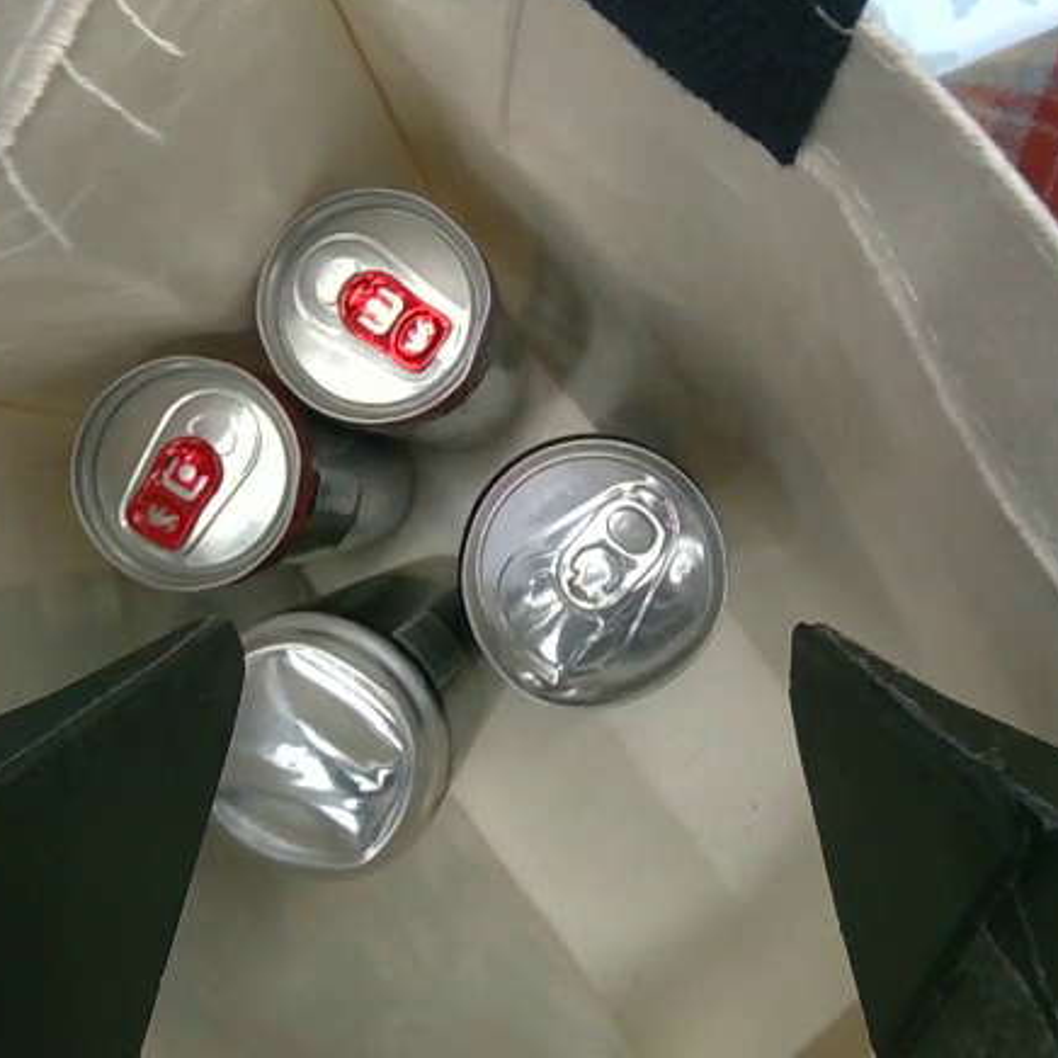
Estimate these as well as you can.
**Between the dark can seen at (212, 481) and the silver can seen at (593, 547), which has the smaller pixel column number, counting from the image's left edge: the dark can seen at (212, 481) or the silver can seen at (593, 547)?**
the dark can

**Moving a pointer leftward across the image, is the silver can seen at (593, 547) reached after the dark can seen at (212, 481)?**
no

